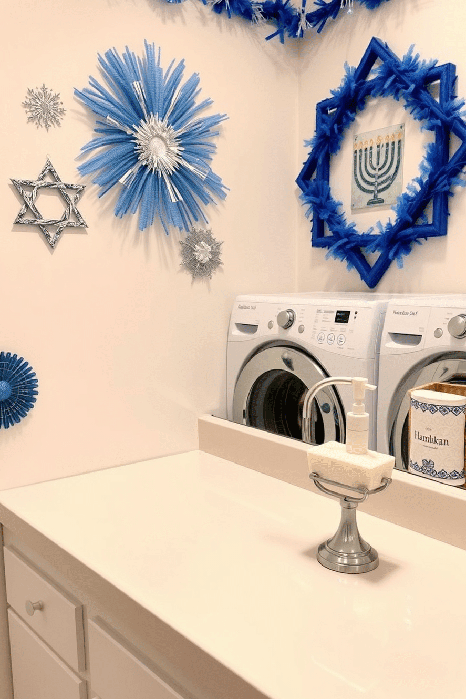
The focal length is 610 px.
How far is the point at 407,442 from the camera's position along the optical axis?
4.90 ft

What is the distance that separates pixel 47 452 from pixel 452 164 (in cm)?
135

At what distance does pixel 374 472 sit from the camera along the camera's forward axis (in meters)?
1.04

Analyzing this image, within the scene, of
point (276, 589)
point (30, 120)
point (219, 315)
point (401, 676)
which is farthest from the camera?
point (219, 315)

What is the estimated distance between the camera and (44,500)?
1503mm

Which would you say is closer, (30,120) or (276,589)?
(276,589)

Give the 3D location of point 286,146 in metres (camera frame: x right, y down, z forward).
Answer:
(0.19, -0.71, 2.13)

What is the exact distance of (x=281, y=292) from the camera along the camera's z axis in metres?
2.18

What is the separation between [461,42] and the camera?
1662 millimetres

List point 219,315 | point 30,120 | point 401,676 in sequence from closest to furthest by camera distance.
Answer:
point 401,676 → point 30,120 → point 219,315

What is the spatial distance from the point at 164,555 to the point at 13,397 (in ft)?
2.10

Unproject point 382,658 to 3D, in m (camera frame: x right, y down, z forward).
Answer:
(0.21, 0.43, 0.84)

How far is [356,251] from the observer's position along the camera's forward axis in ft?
6.59

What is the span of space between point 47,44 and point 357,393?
1.19 metres

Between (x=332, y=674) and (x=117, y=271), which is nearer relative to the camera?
(x=332, y=674)

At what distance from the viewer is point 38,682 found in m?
1.44

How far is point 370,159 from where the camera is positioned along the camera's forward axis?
195 cm

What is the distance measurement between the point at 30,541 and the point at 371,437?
856 millimetres

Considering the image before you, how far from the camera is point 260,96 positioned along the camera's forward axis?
80.1 inches

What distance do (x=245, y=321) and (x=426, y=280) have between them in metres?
0.56

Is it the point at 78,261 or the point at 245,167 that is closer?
the point at 78,261

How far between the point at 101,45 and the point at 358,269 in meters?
1.00

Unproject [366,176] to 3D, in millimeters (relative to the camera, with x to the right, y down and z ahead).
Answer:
(432, -556, 1960)
